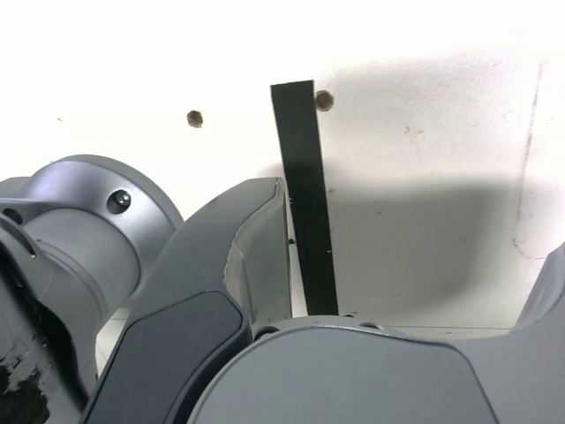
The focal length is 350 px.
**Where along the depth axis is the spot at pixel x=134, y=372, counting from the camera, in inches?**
2.4 in

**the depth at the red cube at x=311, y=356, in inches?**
I can't find the red cube in this picture.

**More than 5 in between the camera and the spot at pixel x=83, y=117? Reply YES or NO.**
YES

